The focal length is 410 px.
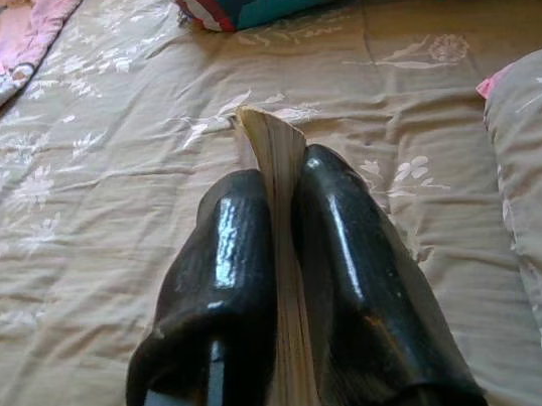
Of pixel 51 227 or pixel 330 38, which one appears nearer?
pixel 51 227

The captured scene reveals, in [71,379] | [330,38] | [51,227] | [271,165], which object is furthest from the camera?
[330,38]

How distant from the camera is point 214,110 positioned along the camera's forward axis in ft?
2.10

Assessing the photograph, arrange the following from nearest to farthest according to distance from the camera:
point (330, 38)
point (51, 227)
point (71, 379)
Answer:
point (71, 379) → point (51, 227) → point (330, 38)

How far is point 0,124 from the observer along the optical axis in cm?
72.3

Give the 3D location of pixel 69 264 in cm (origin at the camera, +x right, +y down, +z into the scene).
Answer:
(-25.4, 7.7, 50.1)

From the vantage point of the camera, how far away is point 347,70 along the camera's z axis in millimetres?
631

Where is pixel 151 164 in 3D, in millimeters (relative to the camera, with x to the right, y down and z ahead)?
(-176, -56, 589)

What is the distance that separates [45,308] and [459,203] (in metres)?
0.49

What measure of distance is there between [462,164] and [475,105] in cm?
10.2

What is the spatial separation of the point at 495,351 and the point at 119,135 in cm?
58.4

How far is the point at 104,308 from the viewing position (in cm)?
45.0

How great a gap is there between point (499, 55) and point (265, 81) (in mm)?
350

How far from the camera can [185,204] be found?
1.742ft

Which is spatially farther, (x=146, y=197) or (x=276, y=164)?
(x=146, y=197)

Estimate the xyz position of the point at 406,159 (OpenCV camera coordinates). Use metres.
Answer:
(0.172, -0.055, 0.508)

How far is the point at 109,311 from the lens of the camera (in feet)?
1.47

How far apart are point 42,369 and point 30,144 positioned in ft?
1.34

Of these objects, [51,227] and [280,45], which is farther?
[280,45]

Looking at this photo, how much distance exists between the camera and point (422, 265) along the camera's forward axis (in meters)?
0.42

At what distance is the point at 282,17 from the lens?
2.439 feet

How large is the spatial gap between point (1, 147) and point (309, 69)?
0.54 metres

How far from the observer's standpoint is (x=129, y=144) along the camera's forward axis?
0.63m
